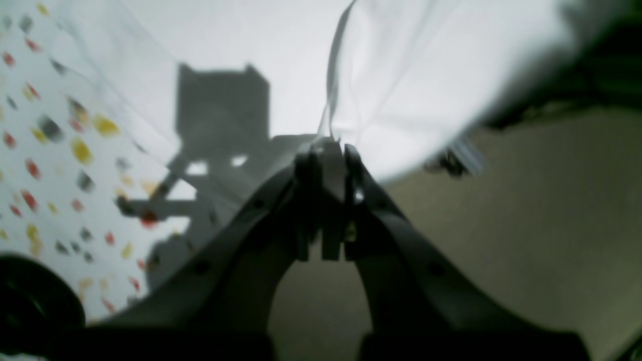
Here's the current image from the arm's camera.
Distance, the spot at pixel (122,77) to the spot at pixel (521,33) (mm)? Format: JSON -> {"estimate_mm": 239}
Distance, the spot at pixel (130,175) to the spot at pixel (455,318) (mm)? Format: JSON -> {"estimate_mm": 204}
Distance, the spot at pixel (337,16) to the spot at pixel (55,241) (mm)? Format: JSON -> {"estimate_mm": 247}
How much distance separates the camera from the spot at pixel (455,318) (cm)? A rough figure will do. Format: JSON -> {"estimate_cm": 5}
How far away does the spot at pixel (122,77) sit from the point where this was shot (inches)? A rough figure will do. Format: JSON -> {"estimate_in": 6}
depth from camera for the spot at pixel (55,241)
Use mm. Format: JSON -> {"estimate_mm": 193}
